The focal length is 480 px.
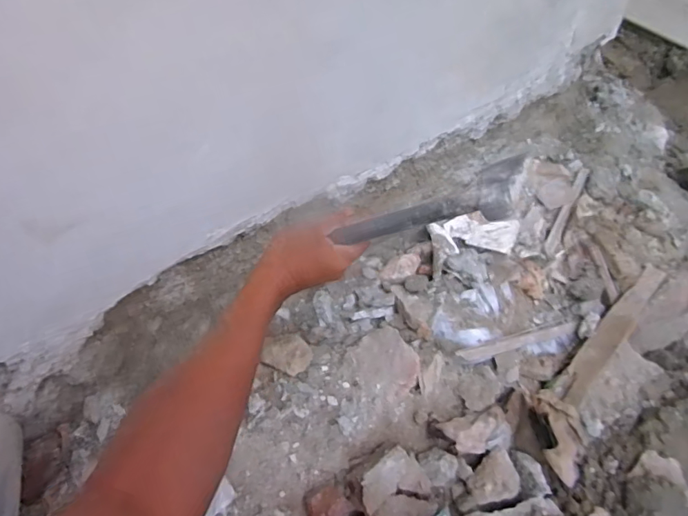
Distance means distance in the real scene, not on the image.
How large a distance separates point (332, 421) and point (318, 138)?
0.382 metres

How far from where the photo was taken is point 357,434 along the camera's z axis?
660mm

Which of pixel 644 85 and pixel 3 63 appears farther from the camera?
pixel 644 85

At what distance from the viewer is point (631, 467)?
618 millimetres

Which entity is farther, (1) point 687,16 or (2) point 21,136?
(1) point 687,16

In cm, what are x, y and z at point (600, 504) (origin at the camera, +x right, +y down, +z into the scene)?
(32.5, 31.2, 60.7)

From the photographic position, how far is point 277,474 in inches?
25.12

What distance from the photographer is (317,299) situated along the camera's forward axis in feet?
2.587

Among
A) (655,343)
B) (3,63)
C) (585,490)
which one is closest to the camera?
(3,63)

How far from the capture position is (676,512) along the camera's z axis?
57.1cm

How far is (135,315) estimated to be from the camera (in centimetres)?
63.9

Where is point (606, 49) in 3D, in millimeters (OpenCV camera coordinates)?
(617, -491, 1127)

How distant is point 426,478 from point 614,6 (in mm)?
817

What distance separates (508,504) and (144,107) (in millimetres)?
636

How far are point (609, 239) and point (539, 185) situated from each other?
0.514ft

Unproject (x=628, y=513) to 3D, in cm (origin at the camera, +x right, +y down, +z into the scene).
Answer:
(34.3, 30.8, 57.7)

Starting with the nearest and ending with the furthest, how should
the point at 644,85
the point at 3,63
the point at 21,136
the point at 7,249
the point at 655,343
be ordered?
the point at 3,63 < the point at 21,136 < the point at 7,249 < the point at 655,343 < the point at 644,85

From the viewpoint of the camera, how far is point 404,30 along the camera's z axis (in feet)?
1.833

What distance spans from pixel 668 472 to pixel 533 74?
625 millimetres

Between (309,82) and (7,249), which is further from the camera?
(309,82)

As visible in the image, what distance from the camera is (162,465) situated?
13.37 inches

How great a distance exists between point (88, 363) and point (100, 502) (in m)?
0.347

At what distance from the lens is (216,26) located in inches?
17.13
